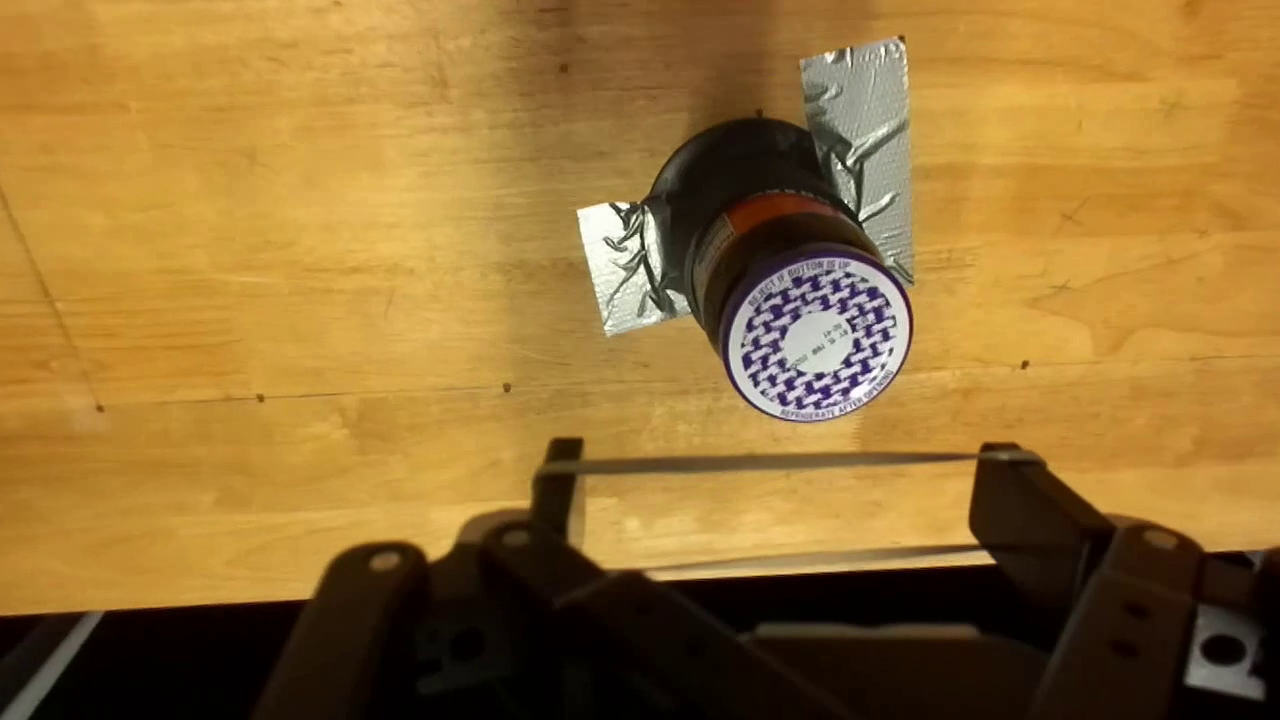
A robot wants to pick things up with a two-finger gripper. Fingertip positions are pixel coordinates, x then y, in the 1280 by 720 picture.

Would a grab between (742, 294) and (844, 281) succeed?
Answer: No

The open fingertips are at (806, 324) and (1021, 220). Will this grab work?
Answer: No

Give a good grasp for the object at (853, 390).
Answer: [[683, 347], [897, 224]]

